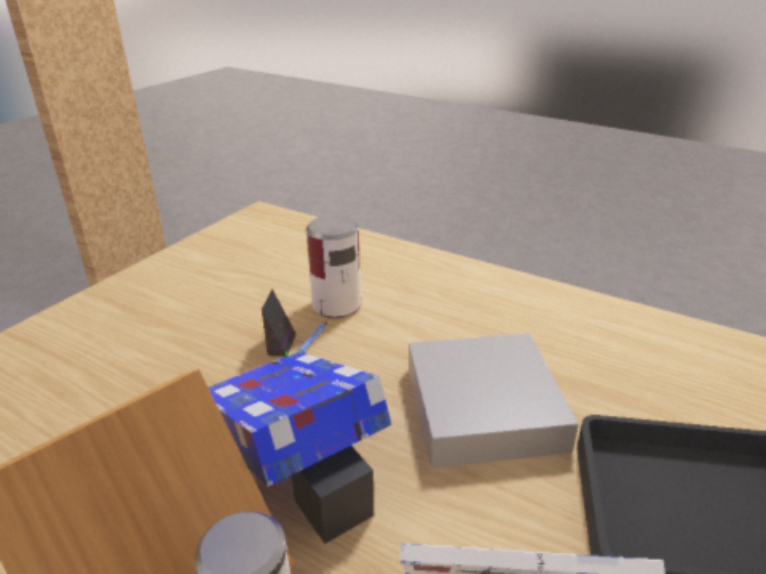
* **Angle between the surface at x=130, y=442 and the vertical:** 35°
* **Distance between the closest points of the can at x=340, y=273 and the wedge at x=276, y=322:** 0.045m
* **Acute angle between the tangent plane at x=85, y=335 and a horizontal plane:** 0°
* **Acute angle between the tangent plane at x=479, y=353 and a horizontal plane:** 0°
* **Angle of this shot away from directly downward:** 59°
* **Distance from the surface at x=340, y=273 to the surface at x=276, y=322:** 0.100m
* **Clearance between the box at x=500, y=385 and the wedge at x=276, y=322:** 0.146m
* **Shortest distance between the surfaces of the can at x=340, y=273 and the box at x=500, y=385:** 0.132m
